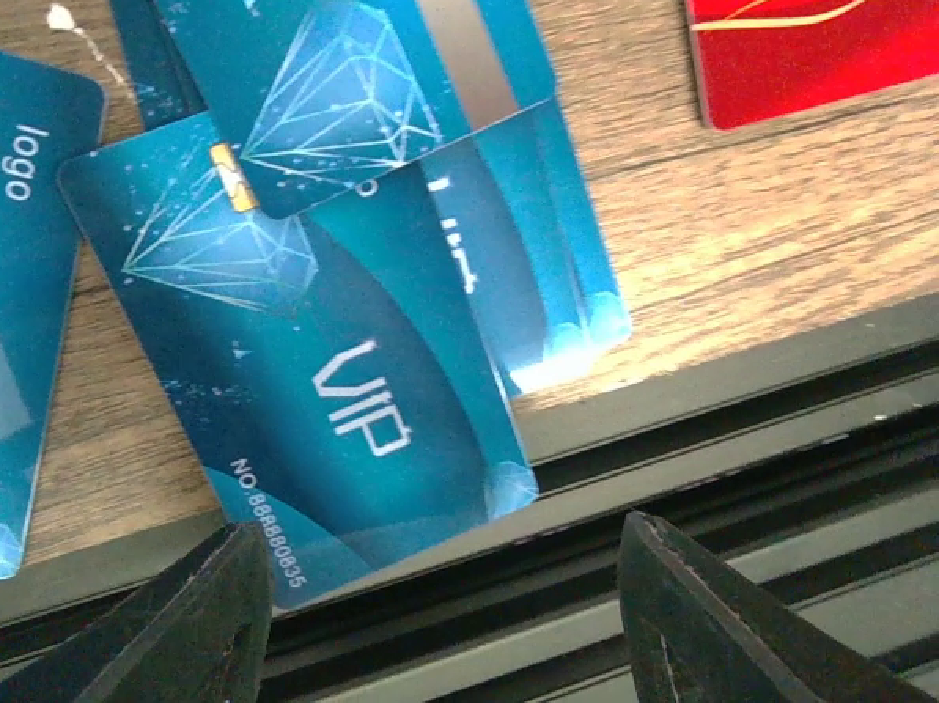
Seen through the front of a slide of this image, which side holds the red card located at x=798, y=27, right or left?
right
Which way, left or right, should a helper shove the red card located at x=798, y=27, as seen by the camera, so the gap between it and the gripper grows?
right
Does the blue card located at x=3, y=238 appear somewhere other than right of the photo's centre?
yes
Would turning the camera left reduce the error in centring the blue card located at x=3, y=238?
yes
